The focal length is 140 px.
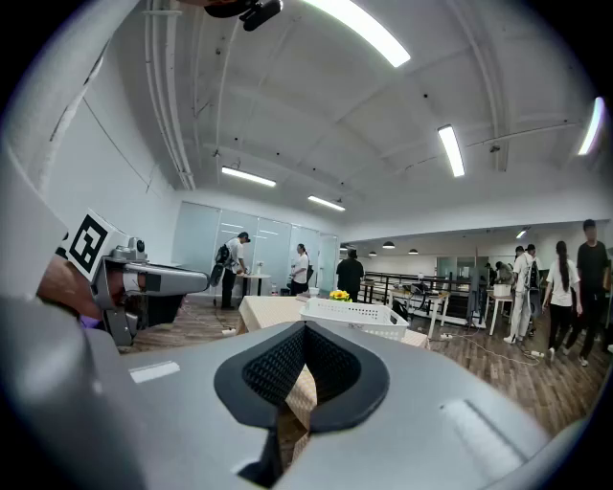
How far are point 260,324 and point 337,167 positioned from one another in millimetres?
3916

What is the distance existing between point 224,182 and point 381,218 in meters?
4.721

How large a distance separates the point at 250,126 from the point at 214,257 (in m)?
3.130

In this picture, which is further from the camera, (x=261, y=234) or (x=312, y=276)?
(x=312, y=276)

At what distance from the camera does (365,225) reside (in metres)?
4.679

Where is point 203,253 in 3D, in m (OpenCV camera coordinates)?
(-2.572, 0.167, 3.159)

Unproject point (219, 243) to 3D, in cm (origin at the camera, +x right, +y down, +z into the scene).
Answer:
(-223.3, -7.4, 339.1)

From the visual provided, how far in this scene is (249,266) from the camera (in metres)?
3.781

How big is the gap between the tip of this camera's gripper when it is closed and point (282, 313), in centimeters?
98.1

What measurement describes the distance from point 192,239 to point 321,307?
378.2cm

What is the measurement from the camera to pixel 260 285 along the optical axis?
337.7 cm

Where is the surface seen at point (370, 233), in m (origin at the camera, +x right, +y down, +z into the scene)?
(2.075, -0.406, 4.471)

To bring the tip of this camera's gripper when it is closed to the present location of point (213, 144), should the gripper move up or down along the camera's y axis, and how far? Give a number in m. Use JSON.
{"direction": "up", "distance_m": 2.303}

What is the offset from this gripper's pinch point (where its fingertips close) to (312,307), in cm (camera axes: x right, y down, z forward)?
(3.5, 22.2, 51.0)

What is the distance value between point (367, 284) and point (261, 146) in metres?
4.171

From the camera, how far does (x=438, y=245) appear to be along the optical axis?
165.40 inches

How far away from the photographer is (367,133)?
231.0 cm

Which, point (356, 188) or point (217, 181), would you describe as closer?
point (217, 181)

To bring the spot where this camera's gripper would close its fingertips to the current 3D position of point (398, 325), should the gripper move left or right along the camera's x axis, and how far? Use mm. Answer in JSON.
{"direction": "right", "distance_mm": 274}

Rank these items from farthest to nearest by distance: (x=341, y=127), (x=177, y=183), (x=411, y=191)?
(x=411, y=191), (x=177, y=183), (x=341, y=127)

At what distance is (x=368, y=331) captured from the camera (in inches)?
14.24

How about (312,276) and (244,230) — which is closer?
(244,230)

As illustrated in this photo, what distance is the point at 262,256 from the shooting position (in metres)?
4.018

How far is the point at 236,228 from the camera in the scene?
3.635 m

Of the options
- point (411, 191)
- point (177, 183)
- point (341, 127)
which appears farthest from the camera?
point (411, 191)

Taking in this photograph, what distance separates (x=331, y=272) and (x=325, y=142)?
166.36 inches

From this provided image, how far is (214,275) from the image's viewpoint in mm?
2381
